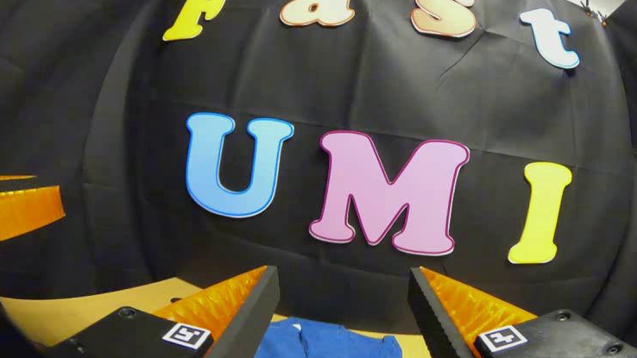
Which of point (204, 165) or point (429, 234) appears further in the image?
point (204, 165)

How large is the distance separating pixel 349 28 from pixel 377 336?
0.98 m

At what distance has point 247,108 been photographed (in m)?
0.71

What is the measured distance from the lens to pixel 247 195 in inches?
27.54

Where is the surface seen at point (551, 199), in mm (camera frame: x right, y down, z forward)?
(581, 82, 518)

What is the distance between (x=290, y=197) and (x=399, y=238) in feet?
0.92

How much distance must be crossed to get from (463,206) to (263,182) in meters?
0.49

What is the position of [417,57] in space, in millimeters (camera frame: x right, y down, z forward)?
(253, -354, 618)

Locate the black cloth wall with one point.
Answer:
[377, 90]

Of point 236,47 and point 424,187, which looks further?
point 236,47

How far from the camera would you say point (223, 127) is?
71.3cm

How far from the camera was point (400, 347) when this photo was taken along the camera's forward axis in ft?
1.92

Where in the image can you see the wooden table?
(76,314)

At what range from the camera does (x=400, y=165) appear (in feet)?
1.99

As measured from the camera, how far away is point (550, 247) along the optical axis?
514mm

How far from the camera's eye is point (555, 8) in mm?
534

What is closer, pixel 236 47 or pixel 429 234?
pixel 429 234

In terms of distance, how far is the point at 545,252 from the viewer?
51.8 cm

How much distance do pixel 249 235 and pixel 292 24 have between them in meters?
0.69
